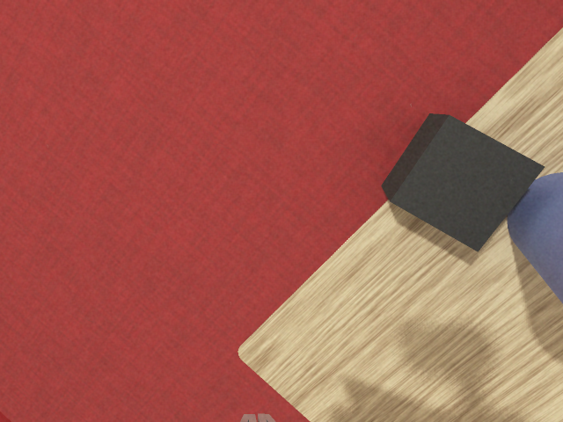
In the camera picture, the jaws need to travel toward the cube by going up.
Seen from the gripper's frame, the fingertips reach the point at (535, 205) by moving 15.1 centimetres right, 6.3 centimetres up and 9.8 centimetres forward.
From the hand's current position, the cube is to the right.
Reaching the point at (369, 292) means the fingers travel 8.7 centimetres right, 0.5 centimetres up and 16.3 centimetres forward.
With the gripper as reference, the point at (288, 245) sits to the right.
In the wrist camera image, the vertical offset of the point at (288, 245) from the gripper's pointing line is 3.5 centimetres up.
